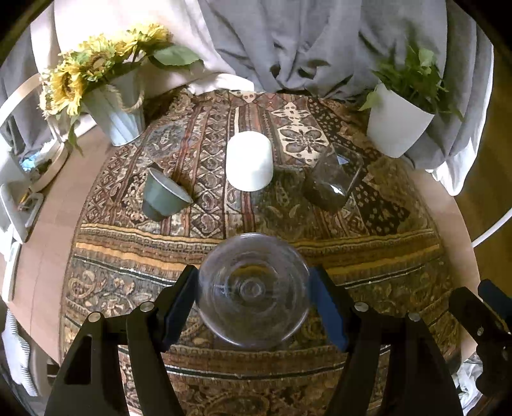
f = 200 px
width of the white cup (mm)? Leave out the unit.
63
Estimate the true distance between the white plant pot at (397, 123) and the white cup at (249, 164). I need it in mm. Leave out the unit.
314
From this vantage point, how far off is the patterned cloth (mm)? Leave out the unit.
241
